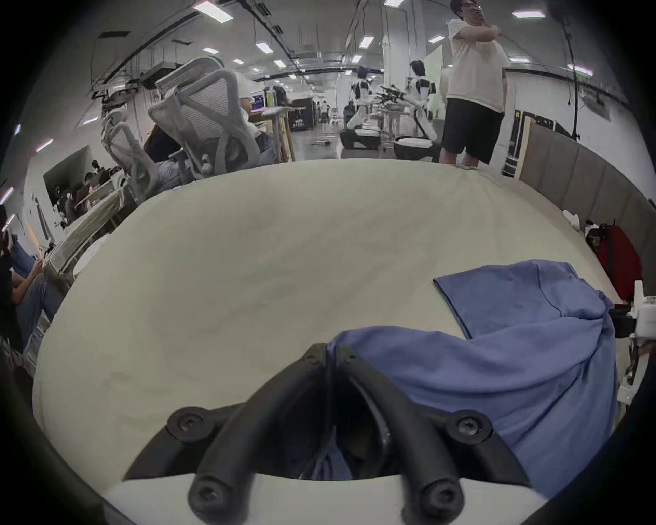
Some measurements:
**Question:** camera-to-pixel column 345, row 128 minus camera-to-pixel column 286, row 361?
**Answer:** Around 271.7 cm, I think.

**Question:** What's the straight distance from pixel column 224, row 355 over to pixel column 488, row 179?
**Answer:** Close to 94.2 cm.

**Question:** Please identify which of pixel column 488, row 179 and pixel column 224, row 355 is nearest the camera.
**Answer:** That's pixel column 224, row 355.

